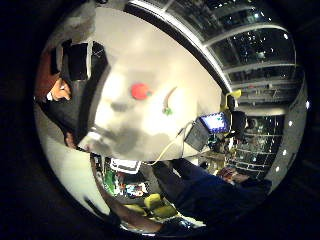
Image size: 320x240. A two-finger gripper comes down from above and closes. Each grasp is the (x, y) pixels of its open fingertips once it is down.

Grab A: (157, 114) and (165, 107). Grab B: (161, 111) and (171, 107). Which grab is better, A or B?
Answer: B

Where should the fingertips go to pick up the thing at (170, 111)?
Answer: [[162, 113], [170, 106]]

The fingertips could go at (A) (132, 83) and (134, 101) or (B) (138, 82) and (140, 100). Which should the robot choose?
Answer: B

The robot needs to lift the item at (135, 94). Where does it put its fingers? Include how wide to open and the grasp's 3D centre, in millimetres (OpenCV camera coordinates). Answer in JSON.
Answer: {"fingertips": [[140, 82], [142, 100]], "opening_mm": 90, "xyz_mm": [-143, -43, 362]}

